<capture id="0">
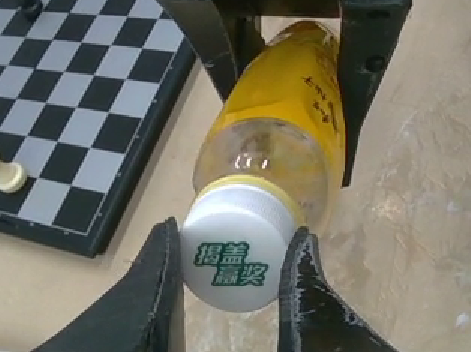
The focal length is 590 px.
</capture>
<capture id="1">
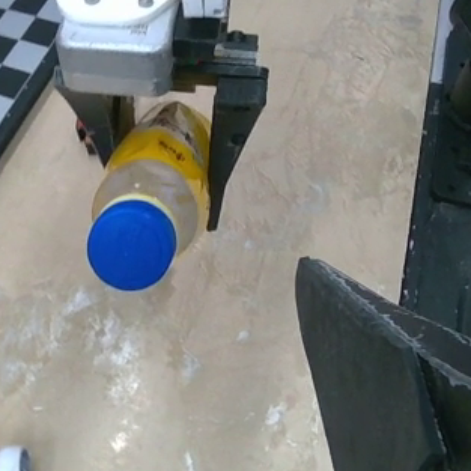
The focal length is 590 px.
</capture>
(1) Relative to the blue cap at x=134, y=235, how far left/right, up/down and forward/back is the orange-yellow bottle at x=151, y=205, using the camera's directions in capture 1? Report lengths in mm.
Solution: Right by 6 millimeters / up by 10 millimeters / forward by 5 millimeters
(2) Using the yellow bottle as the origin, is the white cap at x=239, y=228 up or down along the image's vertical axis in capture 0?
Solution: Down
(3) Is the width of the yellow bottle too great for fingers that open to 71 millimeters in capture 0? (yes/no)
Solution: No
